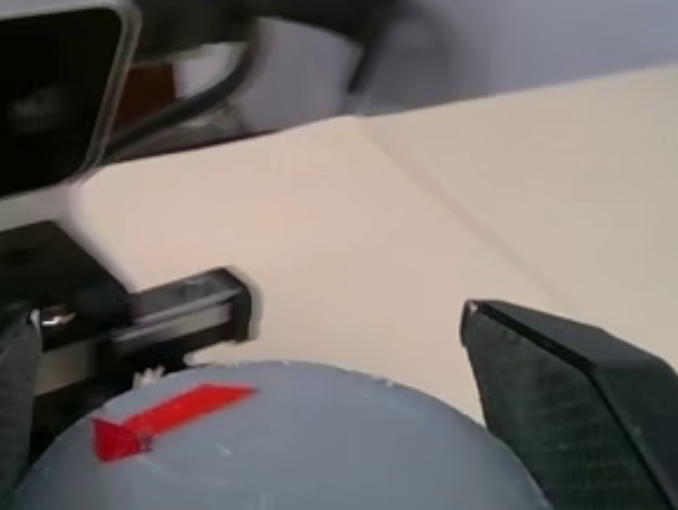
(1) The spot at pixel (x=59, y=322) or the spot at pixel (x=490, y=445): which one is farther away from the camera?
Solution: the spot at pixel (x=59, y=322)
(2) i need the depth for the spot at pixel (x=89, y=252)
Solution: 15.2 centimetres
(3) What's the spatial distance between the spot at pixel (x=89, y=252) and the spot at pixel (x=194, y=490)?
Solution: 8.2 centimetres
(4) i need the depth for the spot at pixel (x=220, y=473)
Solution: 8.1 centimetres
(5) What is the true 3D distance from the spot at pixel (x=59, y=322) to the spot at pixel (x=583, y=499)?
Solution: 8.7 centimetres
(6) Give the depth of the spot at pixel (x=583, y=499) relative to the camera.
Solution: 7.8 centimetres
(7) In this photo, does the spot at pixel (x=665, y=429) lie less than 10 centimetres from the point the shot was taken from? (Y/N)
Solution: Y
